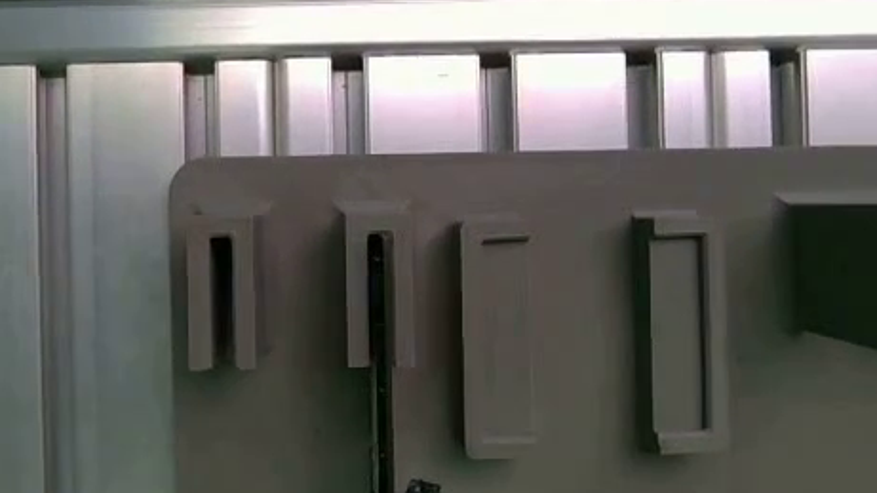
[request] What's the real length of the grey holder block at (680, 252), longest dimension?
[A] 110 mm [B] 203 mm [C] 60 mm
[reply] [C]
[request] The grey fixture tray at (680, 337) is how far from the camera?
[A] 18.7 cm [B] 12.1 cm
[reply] [A]
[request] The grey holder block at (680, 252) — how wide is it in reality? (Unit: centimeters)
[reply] 2.1 cm
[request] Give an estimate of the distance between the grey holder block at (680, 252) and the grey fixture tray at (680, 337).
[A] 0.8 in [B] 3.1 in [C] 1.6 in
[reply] [A]
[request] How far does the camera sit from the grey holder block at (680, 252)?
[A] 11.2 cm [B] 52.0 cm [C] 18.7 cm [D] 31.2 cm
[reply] [C]
